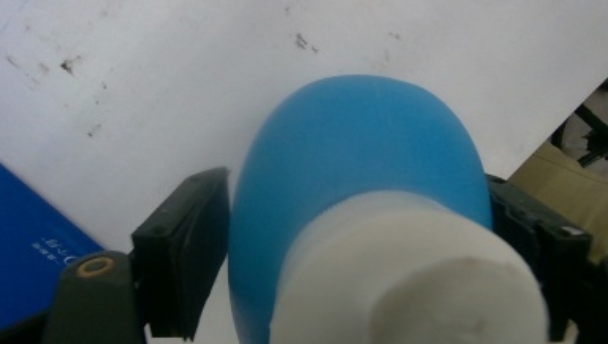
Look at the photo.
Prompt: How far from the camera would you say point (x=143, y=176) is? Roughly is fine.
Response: 22 centimetres.

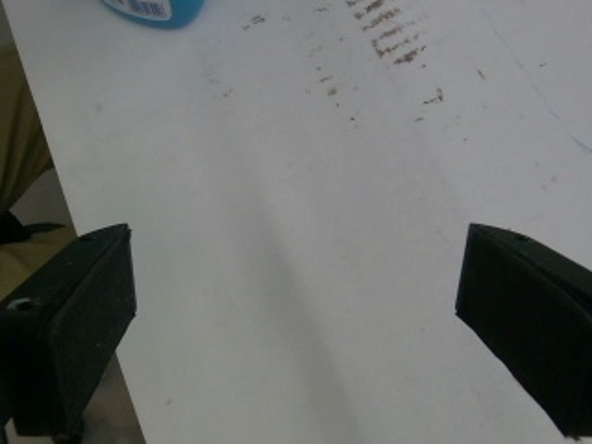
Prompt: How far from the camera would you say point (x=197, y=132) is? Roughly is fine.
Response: 25 centimetres.

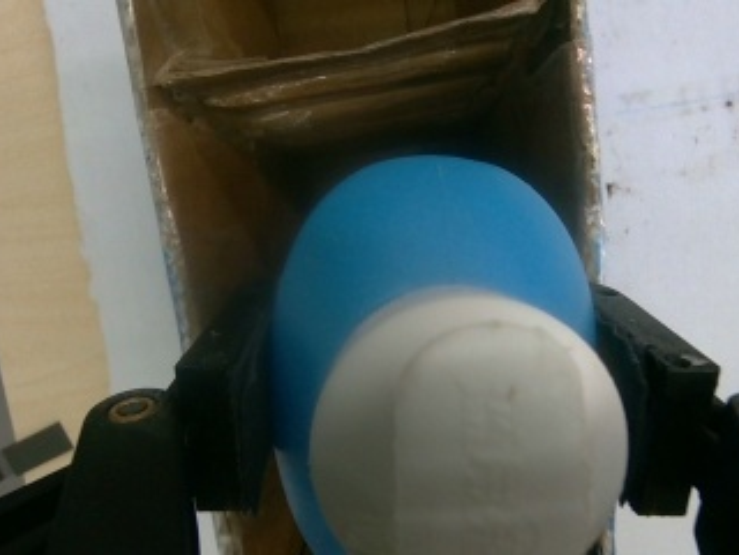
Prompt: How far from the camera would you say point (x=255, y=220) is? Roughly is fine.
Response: 18 centimetres.

